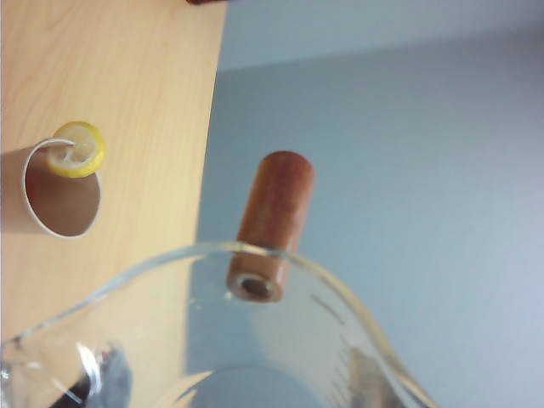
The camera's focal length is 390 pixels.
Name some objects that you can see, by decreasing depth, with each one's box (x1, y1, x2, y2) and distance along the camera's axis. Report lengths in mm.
- white paper cup: [2, 138, 101, 238]; 327 mm
- yellow lemon slice: [46, 122, 105, 178]; 299 mm

